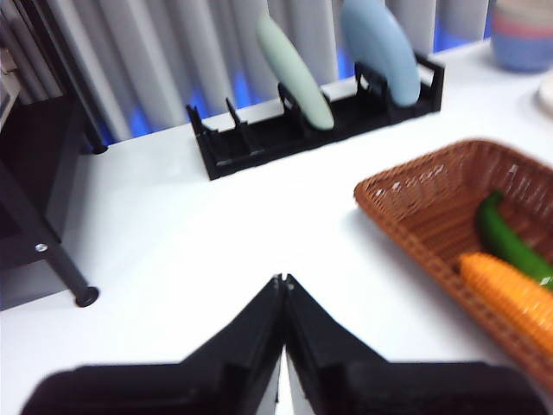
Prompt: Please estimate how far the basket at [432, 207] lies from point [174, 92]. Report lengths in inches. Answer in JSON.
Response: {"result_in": 20.9}

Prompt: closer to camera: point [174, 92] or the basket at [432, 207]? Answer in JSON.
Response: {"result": "basket at [432, 207]"}

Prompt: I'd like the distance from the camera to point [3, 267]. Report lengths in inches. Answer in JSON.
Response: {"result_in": 15.0}

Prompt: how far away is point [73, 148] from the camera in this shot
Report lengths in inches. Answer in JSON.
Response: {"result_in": 22.2}

